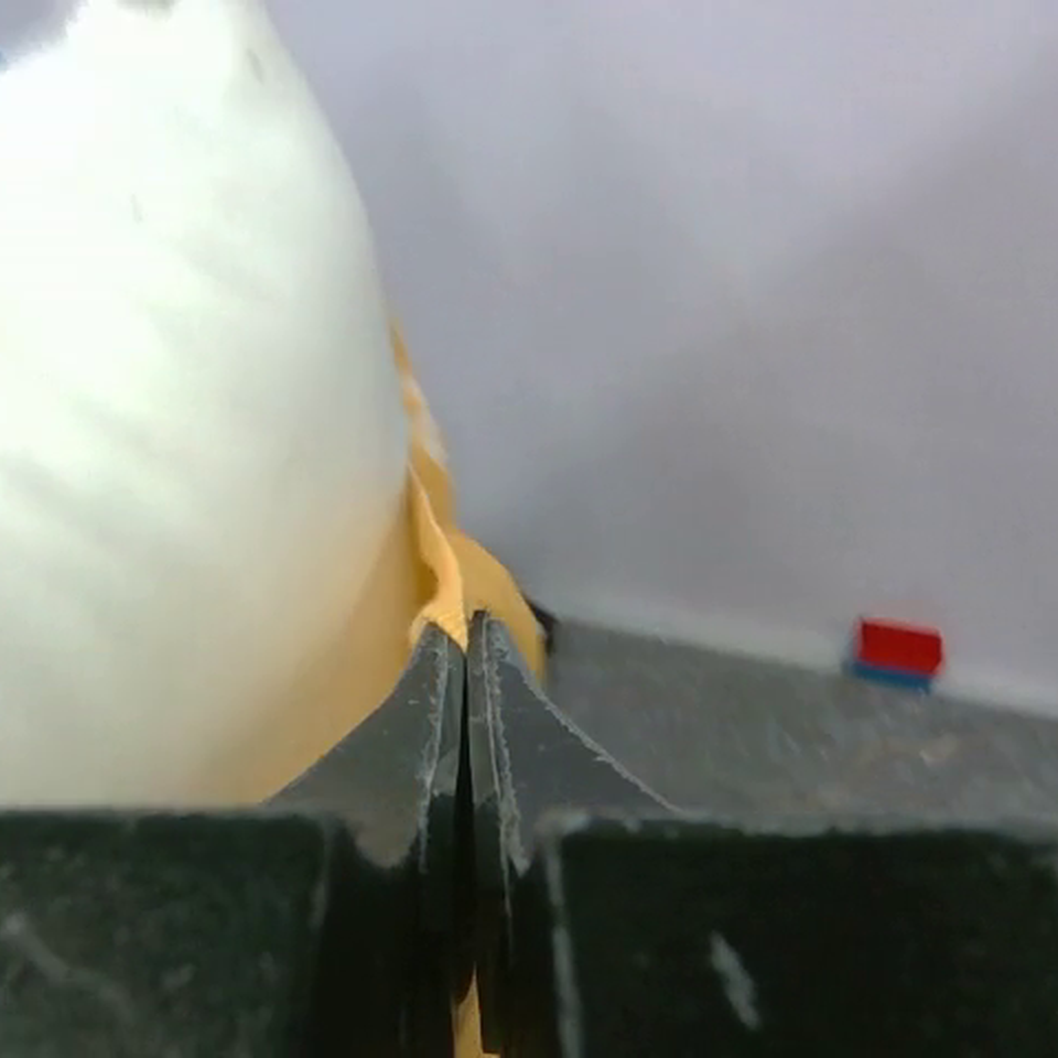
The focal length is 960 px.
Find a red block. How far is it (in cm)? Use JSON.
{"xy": [898, 644], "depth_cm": 77.4}
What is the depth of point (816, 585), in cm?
76.9
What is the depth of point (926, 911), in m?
0.032
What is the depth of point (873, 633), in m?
0.781
